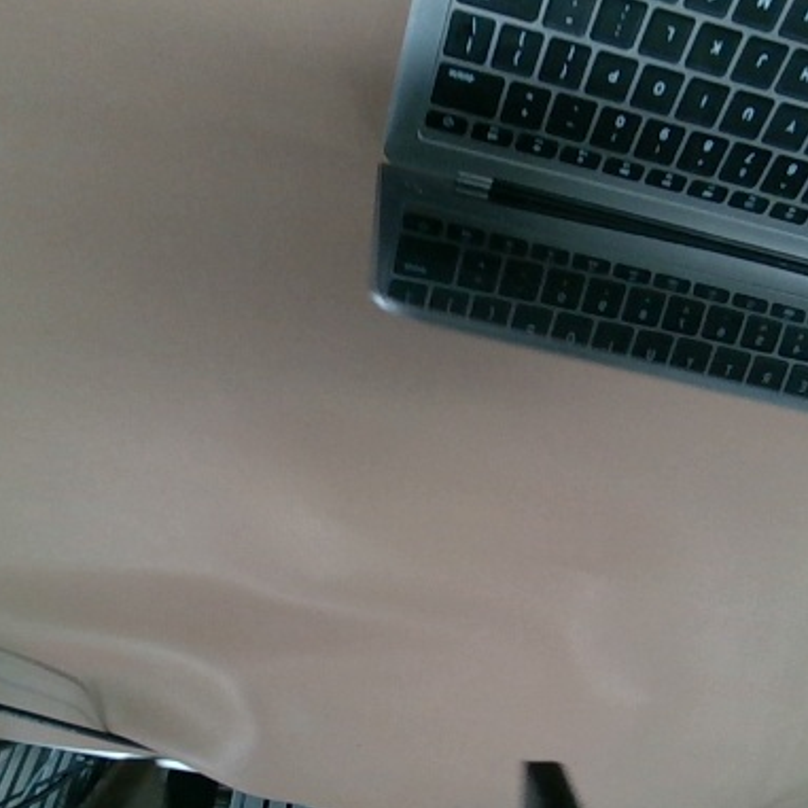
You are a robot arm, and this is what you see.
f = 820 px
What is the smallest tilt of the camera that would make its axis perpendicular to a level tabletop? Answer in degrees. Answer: 36°
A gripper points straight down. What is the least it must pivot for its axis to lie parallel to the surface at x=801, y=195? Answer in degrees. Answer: 87°
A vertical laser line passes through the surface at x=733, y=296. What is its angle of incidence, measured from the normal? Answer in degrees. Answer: 43°
